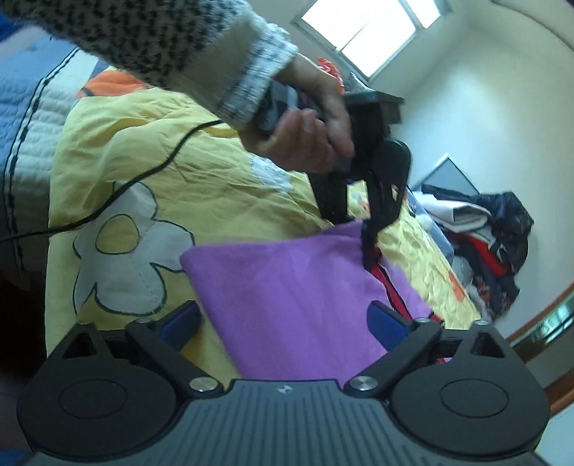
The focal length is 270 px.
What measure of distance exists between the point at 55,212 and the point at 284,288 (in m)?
0.157

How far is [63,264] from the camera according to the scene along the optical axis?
4.03 inches

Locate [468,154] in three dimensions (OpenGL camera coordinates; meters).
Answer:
(1.763, 0.773, -2.148)

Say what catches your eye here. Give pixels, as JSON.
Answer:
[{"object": "black cable", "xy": [142, 175]}]

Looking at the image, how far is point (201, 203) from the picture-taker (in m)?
0.193

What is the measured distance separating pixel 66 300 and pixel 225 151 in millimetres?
214

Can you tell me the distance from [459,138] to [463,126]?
0.157 m

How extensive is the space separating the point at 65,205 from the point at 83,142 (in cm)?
6.9

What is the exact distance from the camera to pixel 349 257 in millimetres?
266

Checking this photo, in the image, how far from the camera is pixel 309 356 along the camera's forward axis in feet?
0.516

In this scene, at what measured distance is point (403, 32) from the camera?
1975 millimetres

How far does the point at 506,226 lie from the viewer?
4.949 ft

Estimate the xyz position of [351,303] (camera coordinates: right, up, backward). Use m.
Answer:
(0.055, -0.060, -0.222)

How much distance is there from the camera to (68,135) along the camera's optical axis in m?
0.155

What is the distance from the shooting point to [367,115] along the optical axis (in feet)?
0.750

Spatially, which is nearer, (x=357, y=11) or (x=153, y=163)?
(x=153, y=163)

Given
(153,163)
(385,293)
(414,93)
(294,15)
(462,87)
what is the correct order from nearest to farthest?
(153,163)
(385,293)
(294,15)
(462,87)
(414,93)

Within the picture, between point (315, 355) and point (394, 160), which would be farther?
point (394, 160)
